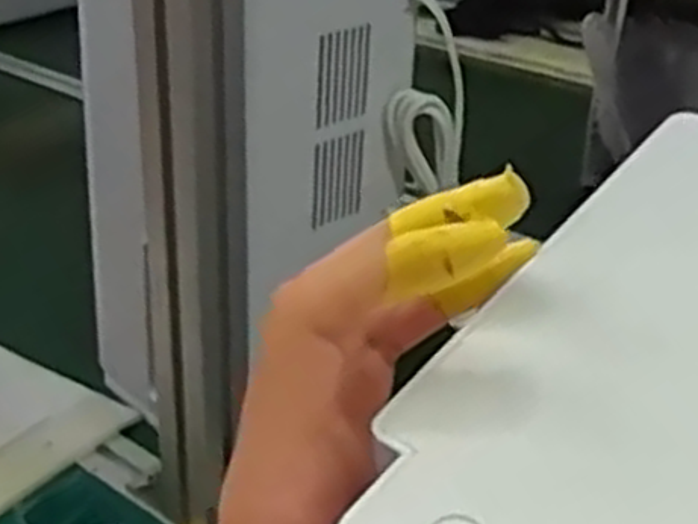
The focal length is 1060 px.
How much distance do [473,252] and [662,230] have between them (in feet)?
0.20

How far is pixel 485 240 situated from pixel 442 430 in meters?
0.04

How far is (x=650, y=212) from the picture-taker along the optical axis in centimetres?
25.7

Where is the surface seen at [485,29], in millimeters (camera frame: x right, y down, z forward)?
(179, -310, 1428)

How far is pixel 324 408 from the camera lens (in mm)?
216

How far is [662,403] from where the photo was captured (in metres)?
0.21

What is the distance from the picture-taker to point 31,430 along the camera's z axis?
728mm

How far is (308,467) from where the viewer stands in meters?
0.21

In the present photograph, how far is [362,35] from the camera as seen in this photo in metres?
0.62

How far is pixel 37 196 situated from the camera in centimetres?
118.6

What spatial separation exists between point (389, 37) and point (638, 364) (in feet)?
1.45

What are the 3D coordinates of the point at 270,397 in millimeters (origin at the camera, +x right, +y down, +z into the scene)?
(-16, 27, 216)

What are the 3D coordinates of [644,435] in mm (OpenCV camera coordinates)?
(54, 32, 209)

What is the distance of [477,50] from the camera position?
1.42 meters

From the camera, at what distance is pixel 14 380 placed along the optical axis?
2.515 feet

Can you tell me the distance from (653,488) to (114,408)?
1.934ft
